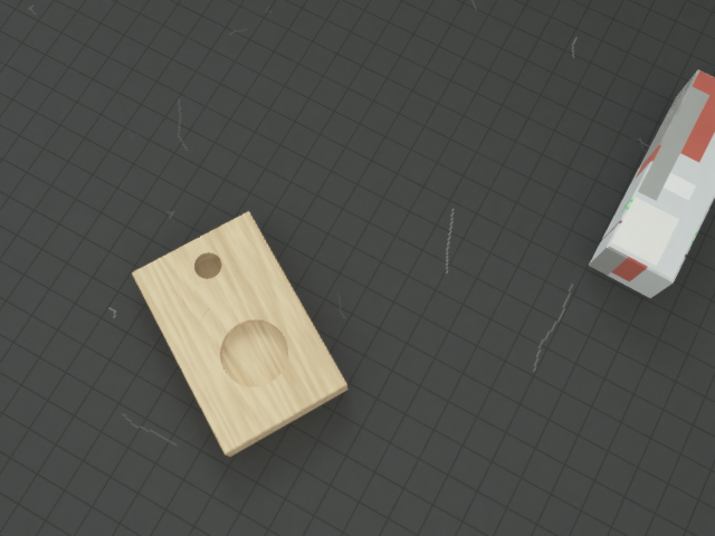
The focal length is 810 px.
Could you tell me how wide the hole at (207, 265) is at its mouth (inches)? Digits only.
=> 0.4
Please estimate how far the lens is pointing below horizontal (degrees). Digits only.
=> 74
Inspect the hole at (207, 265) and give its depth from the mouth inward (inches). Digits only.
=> 0.3
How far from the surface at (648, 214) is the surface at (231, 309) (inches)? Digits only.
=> 6.7
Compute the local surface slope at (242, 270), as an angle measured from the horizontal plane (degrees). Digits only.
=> 0
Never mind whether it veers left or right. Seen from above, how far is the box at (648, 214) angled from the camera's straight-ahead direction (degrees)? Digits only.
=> 29
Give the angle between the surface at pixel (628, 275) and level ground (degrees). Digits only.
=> 90
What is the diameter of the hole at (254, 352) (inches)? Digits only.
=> 1.1
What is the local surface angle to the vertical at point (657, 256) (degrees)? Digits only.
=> 90
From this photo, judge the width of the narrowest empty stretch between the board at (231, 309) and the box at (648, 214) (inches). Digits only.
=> 4.5
